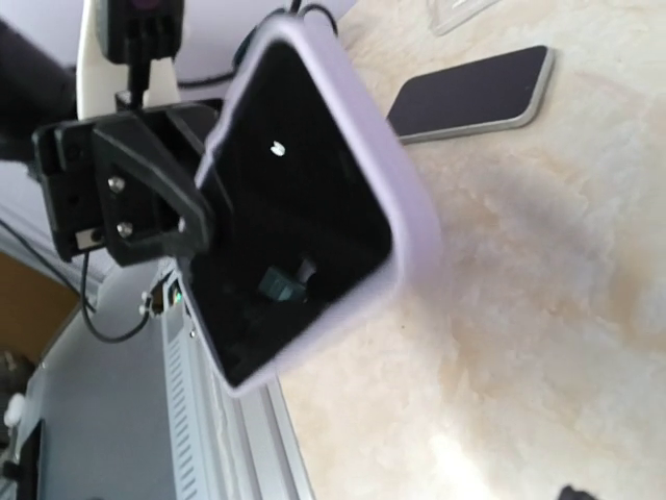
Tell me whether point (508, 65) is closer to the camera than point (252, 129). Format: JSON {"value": false}
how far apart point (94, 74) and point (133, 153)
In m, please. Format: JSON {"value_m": 0.055}
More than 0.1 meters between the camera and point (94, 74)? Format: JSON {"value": true}
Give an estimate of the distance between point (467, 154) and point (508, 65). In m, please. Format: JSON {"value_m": 0.075}
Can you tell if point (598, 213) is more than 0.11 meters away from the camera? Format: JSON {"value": true}
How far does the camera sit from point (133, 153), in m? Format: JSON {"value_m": 0.202}
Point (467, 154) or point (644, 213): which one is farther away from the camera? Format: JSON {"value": "point (467, 154)"}
